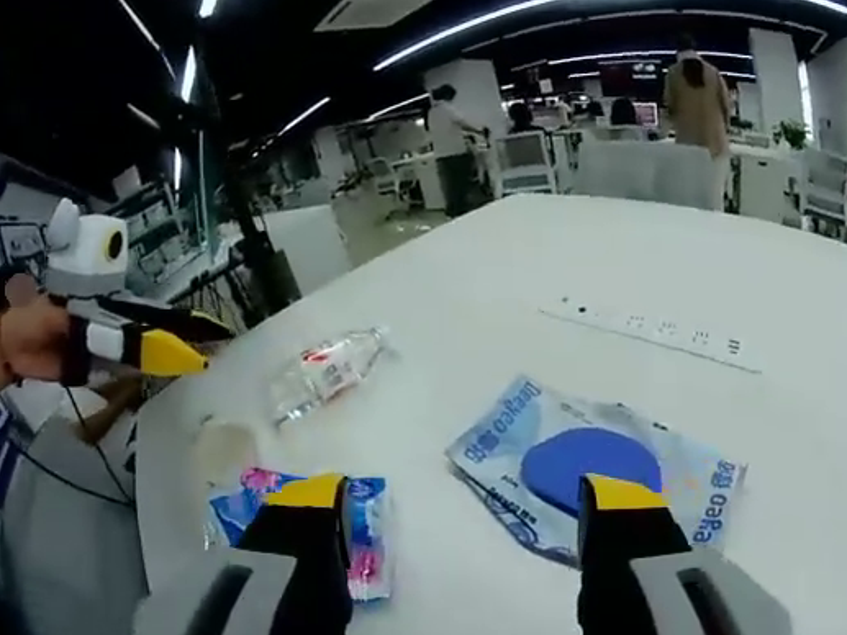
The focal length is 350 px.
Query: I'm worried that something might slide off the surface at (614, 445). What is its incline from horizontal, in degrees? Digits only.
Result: 2
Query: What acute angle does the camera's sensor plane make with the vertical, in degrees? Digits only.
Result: 28
